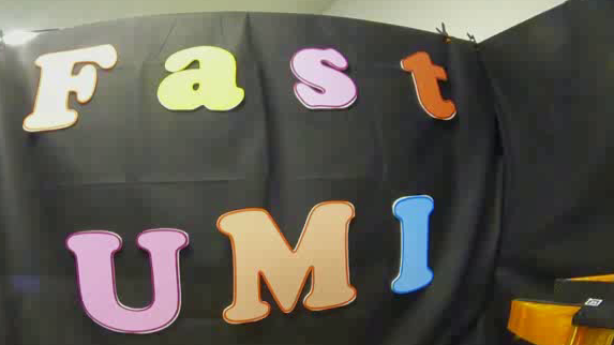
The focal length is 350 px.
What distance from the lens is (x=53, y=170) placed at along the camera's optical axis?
67.7 cm

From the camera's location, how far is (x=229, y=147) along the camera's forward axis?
0.818 metres

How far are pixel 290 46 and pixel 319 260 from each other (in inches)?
26.38

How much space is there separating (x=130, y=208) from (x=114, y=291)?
0.770ft

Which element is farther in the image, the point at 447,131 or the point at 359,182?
the point at 447,131

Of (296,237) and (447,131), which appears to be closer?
(296,237)

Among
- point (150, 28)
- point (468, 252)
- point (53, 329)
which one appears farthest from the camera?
point (468, 252)

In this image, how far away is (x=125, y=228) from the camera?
69.7 centimetres

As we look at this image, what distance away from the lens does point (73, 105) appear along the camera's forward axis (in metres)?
0.737

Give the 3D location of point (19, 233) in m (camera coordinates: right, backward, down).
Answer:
(-0.694, -0.609, 0.159)

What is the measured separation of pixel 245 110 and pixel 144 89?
0.901ft

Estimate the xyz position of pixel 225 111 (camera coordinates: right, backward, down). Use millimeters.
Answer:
(-198, -841, -176)

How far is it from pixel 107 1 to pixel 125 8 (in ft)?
0.353

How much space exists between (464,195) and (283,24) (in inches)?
31.31

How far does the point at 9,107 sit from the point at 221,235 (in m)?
0.734

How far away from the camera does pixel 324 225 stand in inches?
32.76

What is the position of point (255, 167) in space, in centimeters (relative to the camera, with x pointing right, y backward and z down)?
(-12.3, -81.8, -1.3)

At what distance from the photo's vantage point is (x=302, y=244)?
0.804m

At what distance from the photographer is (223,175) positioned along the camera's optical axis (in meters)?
0.793

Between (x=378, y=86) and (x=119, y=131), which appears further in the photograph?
(x=378, y=86)

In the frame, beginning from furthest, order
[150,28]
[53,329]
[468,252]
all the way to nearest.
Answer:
[468,252], [150,28], [53,329]

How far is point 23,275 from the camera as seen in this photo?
1.911 ft

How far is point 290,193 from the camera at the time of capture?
0.830 m
